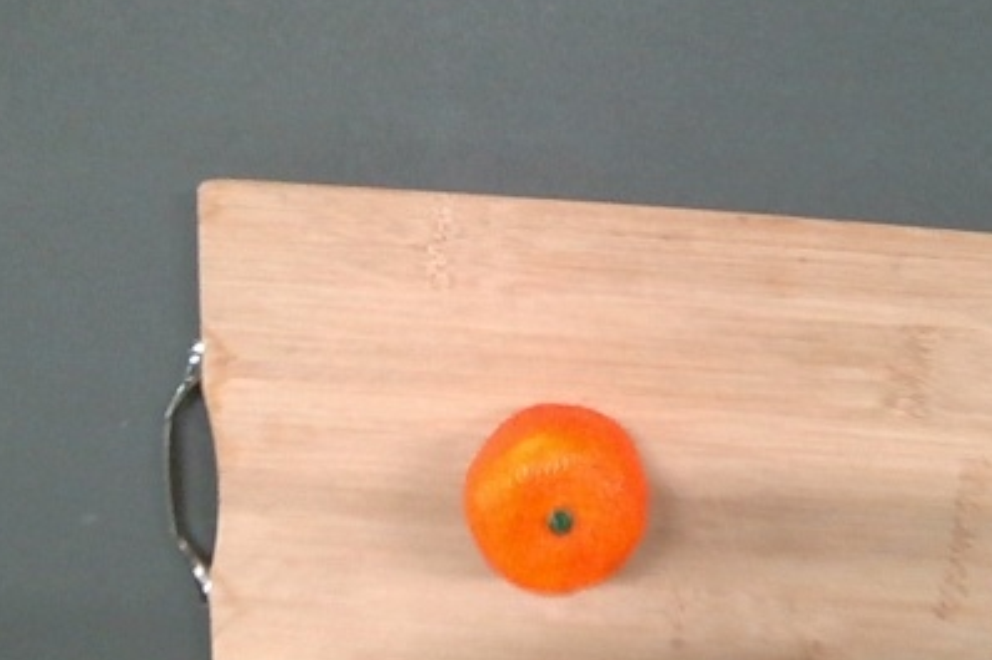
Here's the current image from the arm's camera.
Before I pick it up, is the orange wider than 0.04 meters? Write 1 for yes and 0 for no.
1
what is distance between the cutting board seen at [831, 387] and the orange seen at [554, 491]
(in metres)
0.121 meters
